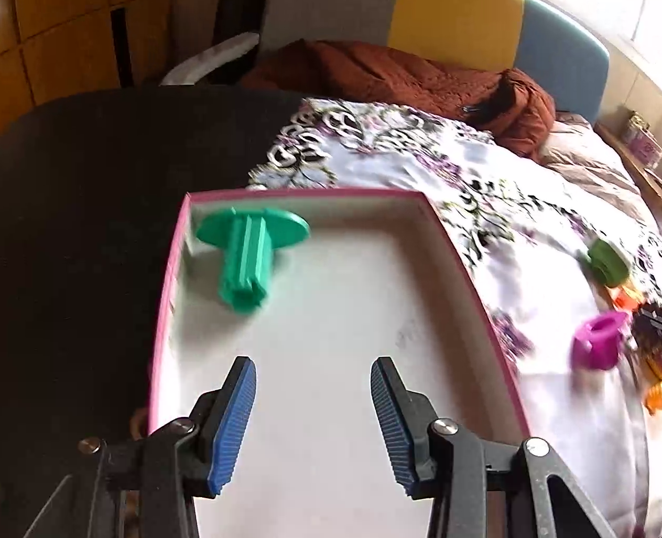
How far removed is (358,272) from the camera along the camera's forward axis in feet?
0.741

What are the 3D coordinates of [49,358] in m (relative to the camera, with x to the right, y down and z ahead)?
(-0.192, 0.060, 0.151)

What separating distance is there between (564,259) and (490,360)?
0.204 metres

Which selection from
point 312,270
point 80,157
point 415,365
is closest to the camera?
point 415,365

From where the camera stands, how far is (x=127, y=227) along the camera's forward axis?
230mm

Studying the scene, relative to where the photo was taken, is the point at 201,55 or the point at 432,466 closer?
the point at 432,466

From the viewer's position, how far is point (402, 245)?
0.818ft

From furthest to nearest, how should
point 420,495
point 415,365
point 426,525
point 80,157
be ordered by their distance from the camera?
point 80,157 → point 415,365 → point 426,525 → point 420,495

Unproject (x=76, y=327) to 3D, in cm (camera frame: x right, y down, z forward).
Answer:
(-17.6, 4.0, 17.0)

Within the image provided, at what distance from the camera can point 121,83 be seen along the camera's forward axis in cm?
82.4

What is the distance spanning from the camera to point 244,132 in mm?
337

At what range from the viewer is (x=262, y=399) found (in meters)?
0.162

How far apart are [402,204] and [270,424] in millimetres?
189

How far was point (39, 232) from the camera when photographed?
0.215 metres

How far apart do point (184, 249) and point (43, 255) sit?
0.152m

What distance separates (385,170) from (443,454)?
28.4cm

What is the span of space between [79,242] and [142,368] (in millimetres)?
142

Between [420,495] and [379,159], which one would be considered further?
[379,159]

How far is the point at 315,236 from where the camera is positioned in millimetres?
242

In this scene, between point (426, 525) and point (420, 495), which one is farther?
point (426, 525)

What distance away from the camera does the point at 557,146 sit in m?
0.582

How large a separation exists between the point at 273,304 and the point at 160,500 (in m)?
0.157

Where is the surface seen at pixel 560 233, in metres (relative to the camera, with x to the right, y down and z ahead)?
(0.276, -0.044, 0.314)
